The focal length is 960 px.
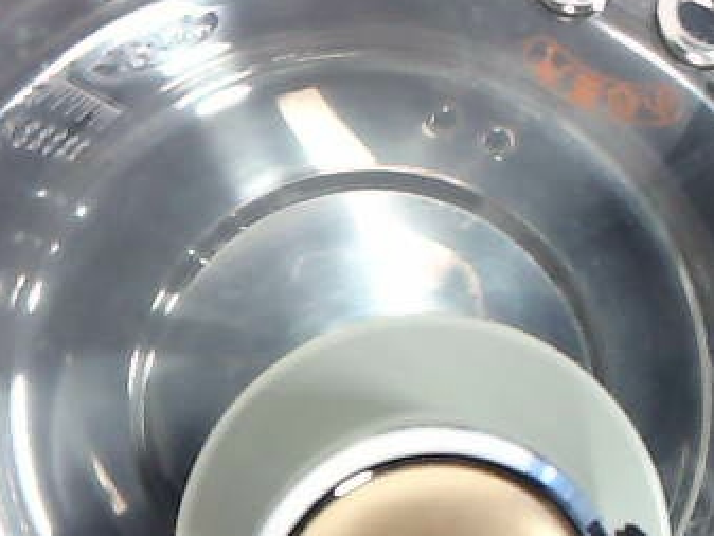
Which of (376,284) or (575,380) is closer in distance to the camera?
(575,380)

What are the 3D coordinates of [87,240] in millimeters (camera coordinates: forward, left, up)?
(246, 66, 6)

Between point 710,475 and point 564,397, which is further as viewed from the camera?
point 710,475

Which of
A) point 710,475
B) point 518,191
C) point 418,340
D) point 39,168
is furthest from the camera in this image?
point 518,191

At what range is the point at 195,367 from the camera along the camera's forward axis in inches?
10.73

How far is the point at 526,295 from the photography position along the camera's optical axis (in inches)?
10.62

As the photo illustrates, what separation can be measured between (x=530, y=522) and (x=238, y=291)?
0.19 m

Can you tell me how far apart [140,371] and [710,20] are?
171 mm

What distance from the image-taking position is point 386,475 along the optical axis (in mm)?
91

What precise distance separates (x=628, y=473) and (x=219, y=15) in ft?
0.42

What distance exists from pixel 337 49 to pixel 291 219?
2.30 inches

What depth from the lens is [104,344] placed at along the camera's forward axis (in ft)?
0.86

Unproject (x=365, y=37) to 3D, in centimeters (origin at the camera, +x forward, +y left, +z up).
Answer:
(22.2, -0.2, 5.2)

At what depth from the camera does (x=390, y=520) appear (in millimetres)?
90

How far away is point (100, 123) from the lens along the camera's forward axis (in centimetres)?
22.1

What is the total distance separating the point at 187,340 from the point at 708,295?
141 mm

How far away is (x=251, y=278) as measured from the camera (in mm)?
272

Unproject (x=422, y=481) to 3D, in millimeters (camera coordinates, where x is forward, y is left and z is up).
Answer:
(91, -6, -20)

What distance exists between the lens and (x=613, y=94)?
20.9cm

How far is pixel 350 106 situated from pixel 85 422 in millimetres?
107

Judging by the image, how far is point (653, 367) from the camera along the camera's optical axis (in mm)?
256

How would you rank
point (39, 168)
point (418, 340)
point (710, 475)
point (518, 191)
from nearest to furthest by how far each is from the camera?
point (418, 340) < point (39, 168) < point (710, 475) < point (518, 191)
